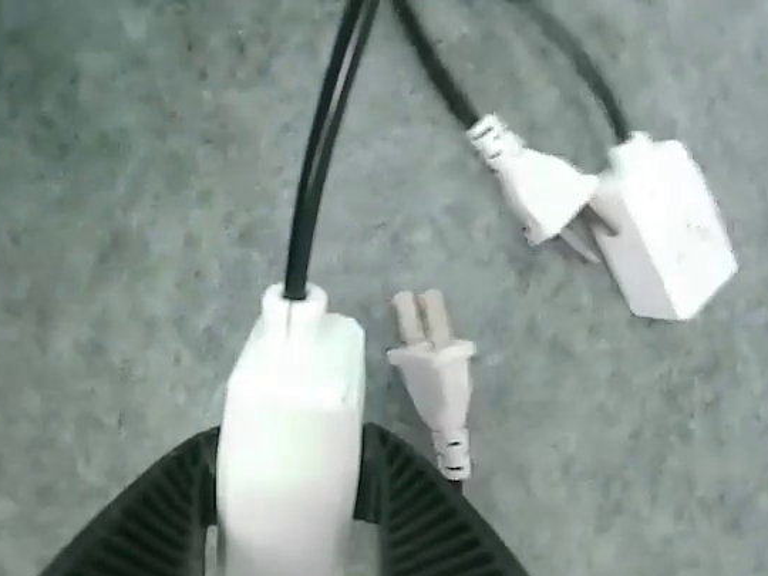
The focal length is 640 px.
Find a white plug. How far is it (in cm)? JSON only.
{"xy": [669, 255], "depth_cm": 19.8}
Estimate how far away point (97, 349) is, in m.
0.157
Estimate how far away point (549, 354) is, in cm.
20.7
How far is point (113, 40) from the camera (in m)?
0.157
